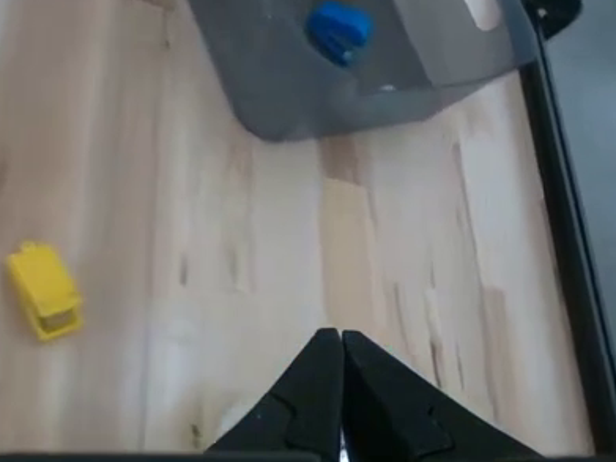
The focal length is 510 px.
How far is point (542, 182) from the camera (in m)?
0.432
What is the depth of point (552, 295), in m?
0.395
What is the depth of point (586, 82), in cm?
255.9
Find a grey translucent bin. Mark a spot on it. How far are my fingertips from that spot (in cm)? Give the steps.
Where the fingertips would meet: at (340, 350), depth ≈ 10.9 cm
Grey translucent bin: at (429, 57), depth ≈ 38.6 cm
Forward = object depth - fingertip depth = 38.6 - 10.9 = 27.7 cm
Right of the fingertips ≈ 9.4 cm
Down from the fingertips ≈ -17.4 cm
Distance = sqrt(forward^2 + right^2 + down^2) = sqrt(27.7^2 + 9.4^2 + (-17.4)^2) = 34.0 cm
